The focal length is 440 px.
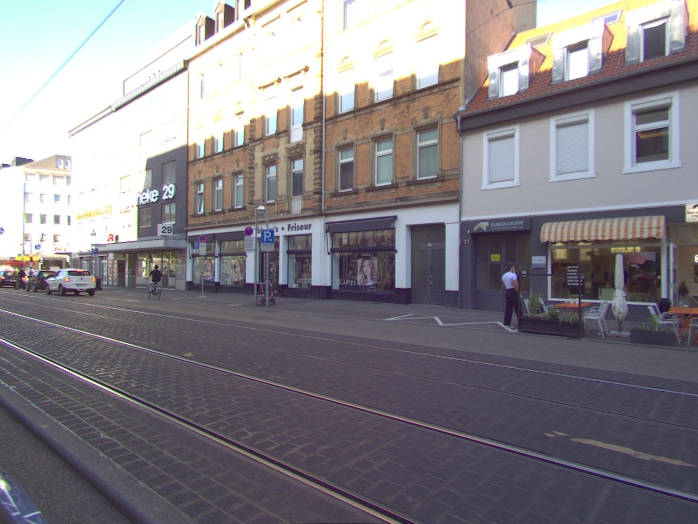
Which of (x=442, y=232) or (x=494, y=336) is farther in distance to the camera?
(x=442, y=232)

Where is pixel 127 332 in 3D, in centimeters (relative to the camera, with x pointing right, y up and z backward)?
(-488, -151, -949)

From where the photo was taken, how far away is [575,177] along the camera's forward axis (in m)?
14.6

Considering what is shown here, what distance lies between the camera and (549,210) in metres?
15.1

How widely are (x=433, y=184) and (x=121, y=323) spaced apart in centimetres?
1255

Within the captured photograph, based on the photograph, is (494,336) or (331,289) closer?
(494,336)

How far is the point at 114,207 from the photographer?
39.4 m

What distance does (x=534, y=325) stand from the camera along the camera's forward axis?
11307 mm

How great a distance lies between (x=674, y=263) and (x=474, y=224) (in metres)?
6.28

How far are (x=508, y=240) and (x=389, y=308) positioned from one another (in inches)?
274

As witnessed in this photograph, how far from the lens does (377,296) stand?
774 inches

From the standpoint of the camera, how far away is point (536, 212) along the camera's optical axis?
50.4 ft

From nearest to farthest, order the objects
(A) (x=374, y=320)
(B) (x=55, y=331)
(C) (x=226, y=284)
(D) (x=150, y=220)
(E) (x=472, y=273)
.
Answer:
(B) (x=55, y=331) → (A) (x=374, y=320) → (E) (x=472, y=273) → (C) (x=226, y=284) → (D) (x=150, y=220)

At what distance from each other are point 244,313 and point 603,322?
1168cm

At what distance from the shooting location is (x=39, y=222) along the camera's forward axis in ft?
219

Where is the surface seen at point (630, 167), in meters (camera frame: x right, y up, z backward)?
(8.70, 2.84, -13.61)

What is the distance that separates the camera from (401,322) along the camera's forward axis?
13.6 meters

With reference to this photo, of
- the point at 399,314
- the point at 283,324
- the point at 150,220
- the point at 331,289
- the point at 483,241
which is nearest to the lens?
the point at 283,324

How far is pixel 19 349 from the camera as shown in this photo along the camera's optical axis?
7.38 m

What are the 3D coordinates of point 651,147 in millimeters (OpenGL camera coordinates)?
(12101, 4446, -17636)

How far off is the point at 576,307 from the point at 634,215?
3980 mm

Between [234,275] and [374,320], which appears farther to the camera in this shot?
[234,275]

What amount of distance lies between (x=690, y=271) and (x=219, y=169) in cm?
2495
